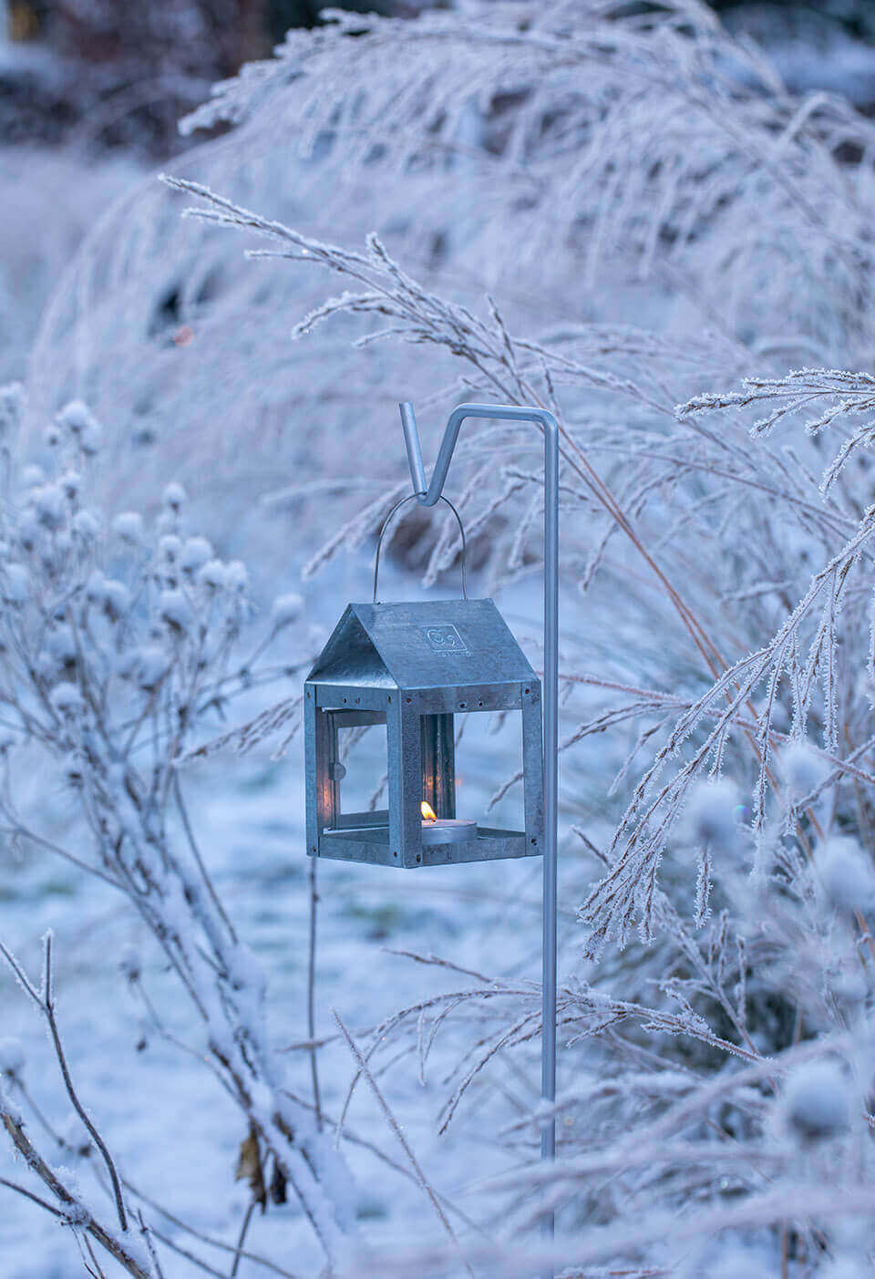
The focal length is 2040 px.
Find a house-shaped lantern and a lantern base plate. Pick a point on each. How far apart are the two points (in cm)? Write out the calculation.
House-shaped lantern: pixel (420, 730), depth ≈ 118.4 cm
Lantern base plate: pixel (434, 854), depth ≈ 117.0 cm
Difference across the image ≈ 7.1 cm
Depth difference = 118.4 - 117.0 = 1.4 cm
Distance = √(difference across the image² + depth difference²) = √(7.1² + 1.4²) = 7.2 cm
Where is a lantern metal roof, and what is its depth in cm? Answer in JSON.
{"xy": [422, 646], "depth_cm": 117.5}
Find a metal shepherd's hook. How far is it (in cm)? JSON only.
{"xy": [548, 696], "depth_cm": 112.6}
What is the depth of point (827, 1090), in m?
0.733
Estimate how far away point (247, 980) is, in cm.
153.1
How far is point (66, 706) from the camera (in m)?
1.489
